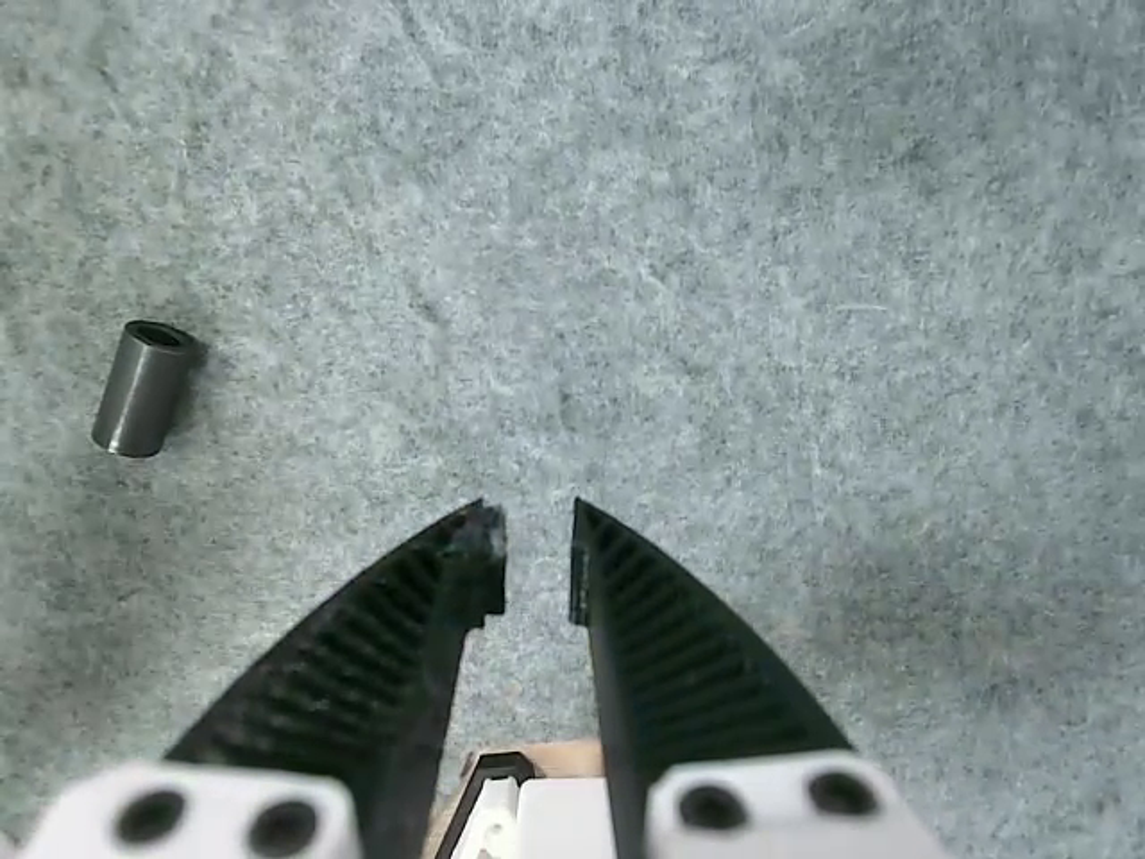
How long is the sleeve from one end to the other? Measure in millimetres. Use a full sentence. The length of the sleeve is about 38 mm.
